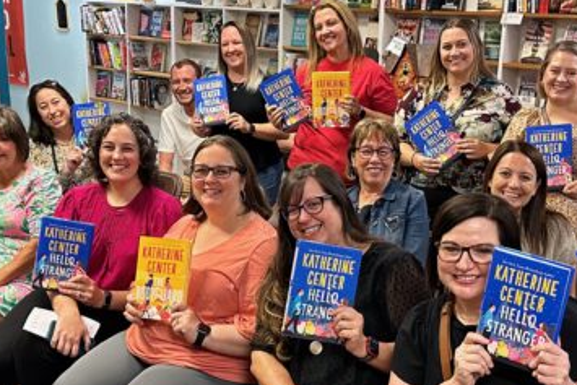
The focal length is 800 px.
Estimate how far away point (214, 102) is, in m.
3.434
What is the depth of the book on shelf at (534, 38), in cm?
556.6
